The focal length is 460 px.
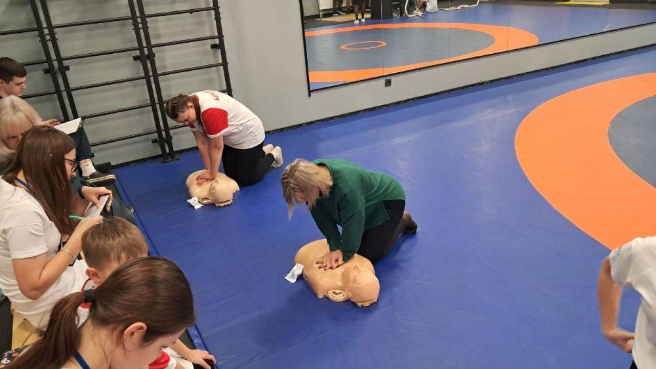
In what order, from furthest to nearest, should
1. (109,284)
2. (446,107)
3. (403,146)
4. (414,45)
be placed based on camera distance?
(414,45) → (446,107) → (403,146) → (109,284)

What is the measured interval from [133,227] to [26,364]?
88cm

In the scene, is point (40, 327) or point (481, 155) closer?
point (40, 327)

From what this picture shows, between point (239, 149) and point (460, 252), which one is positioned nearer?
point (460, 252)

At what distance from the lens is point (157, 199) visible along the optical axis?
467 cm

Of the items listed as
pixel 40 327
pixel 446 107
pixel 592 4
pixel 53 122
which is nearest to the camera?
pixel 40 327

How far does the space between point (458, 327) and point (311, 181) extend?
1.24 metres

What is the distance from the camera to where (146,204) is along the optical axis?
4.57 m

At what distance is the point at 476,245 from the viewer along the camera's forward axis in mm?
3533

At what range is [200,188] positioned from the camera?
455 cm

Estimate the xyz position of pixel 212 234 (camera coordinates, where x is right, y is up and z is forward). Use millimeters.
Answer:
(-984, -429, 3973)

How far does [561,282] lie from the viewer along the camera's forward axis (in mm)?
3072

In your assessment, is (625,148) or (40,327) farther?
(625,148)

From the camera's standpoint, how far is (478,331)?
2.75 m

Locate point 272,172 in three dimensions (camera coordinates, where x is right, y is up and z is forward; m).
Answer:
(-0.61, 0.13, 5.11)

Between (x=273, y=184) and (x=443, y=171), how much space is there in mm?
1741

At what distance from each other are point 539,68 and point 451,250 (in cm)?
600

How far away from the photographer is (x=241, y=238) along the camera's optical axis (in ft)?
12.7

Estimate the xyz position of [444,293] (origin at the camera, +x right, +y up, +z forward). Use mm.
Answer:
(767, -720, 3062)

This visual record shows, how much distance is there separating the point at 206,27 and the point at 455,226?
3700 mm

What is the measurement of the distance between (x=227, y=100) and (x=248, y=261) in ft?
5.67

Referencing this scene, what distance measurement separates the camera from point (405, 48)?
7.88 metres

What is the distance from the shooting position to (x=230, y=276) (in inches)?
134
